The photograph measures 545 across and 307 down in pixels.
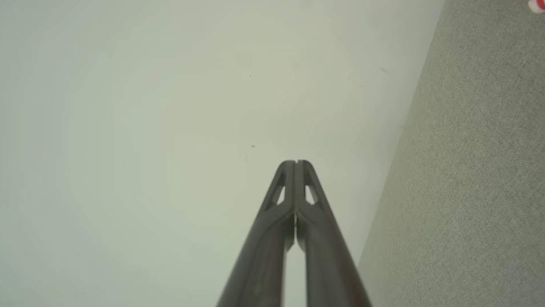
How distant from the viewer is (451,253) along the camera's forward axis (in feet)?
0.740

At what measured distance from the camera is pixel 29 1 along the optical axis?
1.475 ft

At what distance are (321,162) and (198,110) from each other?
27.6 centimetres

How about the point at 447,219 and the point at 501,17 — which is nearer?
the point at 501,17

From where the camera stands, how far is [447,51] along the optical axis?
256mm

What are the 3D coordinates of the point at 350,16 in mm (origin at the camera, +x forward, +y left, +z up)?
(415, -122, 215)

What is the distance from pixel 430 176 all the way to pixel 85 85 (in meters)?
0.595

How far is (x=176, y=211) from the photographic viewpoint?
2.442 feet

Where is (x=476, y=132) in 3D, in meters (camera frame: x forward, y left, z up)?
(0.201, -0.160, 0.016)

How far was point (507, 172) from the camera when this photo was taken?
165 millimetres

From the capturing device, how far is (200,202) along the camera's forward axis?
0.719 m

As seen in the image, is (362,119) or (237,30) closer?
(237,30)

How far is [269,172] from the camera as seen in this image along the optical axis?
0.640 m

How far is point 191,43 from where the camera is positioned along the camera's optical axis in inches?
18.65

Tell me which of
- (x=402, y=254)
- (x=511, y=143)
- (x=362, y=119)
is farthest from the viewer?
(x=362, y=119)

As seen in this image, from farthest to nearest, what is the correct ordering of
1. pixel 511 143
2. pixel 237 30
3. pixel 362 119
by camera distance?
pixel 362 119 > pixel 237 30 > pixel 511 143

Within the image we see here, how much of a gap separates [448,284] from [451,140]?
127 mm

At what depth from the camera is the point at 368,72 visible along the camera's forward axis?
468 mm

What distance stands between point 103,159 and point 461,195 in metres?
0.687

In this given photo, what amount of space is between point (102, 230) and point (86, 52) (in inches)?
20.90

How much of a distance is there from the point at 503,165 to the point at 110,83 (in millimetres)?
596

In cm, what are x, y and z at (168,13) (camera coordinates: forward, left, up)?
(44.5, 16.5, 22.2)

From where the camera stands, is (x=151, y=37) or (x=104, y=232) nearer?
(x=151, y=37)
